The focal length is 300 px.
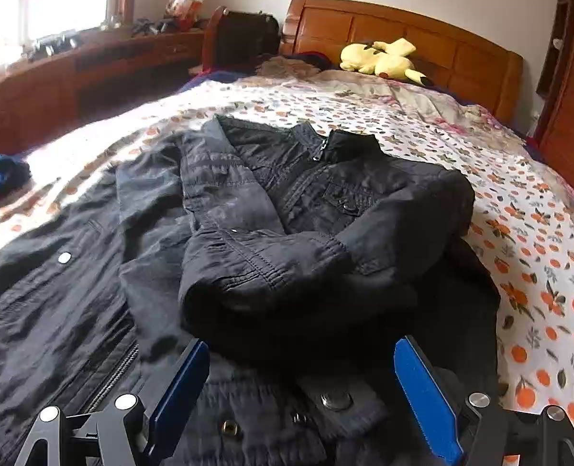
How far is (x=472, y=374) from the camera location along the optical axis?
0.577 feet

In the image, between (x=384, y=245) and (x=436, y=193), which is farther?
(x=436, y=193)

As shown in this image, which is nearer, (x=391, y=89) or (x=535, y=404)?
(x=535, y=404)

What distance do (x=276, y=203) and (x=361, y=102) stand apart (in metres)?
0.884

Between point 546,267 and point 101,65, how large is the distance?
1.707 m

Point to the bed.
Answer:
(543, 244)

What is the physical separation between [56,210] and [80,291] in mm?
209

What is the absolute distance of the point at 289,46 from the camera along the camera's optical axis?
64.10 inches

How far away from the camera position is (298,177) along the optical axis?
0.423m

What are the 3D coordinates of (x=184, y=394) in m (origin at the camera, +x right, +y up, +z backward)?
(-0.033, -0.049, -0.077)

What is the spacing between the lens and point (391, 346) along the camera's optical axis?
19.9 cm

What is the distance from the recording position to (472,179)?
54.9 cm

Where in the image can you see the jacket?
[231,244]

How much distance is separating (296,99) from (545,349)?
0.904m

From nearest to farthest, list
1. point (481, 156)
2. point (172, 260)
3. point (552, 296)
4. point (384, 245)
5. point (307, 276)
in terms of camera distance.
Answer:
point (307, 276) → point (384, 245) → point (172, 260) → point (552, 296) → point (481, 156)

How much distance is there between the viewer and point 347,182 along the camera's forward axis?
1.373 feet

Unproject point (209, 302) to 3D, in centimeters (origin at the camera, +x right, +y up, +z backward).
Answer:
(-4.3, -3.7, -15.3)

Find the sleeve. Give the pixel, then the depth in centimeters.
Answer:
(264, 268), 16.3 centimeters

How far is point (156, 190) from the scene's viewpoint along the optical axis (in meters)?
0.349

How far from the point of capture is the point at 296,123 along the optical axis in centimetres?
68.5
